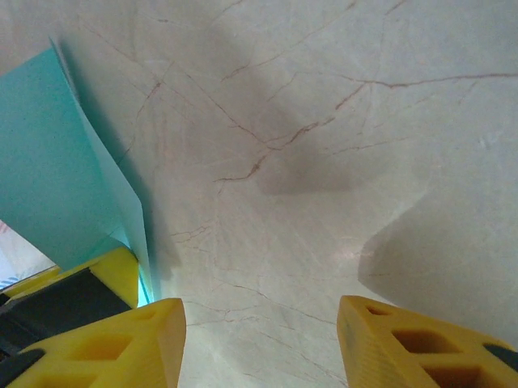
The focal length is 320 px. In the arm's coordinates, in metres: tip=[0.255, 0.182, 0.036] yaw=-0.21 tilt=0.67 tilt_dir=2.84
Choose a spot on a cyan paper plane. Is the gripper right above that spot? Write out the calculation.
Cyan paper plane: at (57, 162)
Spot straight below the gripper: (307, 269)
Gap right in the picture ≈ -0.151 m
Gap up in the picture ≈ 0.018 m
Picture right, in the arm's axes = (cos(yaw), sin(yaw)) = (cos(-0.21), sin(-0.21)) = (0.978, -0.208)
Picture up, in the arm's axes = (-sin(yaw), cos(yaw)) = (0.208, 0.978)
Move = gap right × picture right + gap up × picture up = -0.151 × (0.978, -0.208) + 0.018 × (0.208, 0.978) = (-0.144, 0.049) m
Goal = tip + move = (0.255, 0.182) + (-0.144, 0.049) = (0.111, 0.231) m
Length of the move = √((-0.144)² + 0.049²) = 0.152 m
Lined up (within 0.02 m)? 0.152 ≥ 0.02, so no
